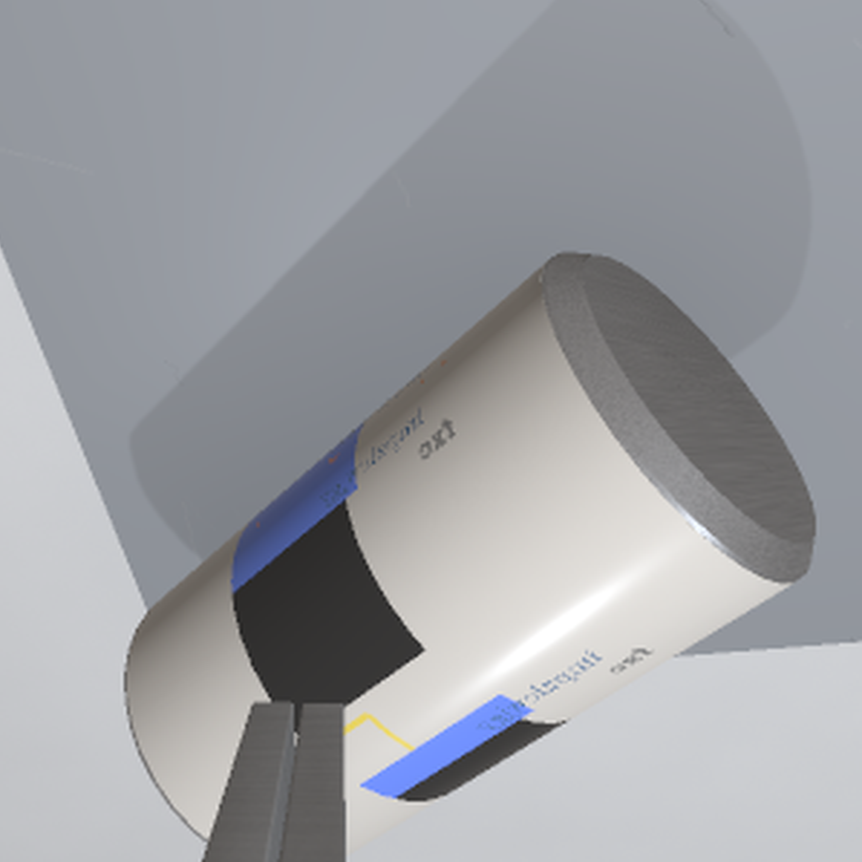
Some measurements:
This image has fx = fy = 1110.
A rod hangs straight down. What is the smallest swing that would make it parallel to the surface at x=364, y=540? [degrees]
30°

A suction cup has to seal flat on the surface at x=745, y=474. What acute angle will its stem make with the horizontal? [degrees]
0°

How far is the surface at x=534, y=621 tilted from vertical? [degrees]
76°

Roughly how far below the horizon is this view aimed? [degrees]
51°

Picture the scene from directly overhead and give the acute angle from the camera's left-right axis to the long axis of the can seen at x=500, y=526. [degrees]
47°

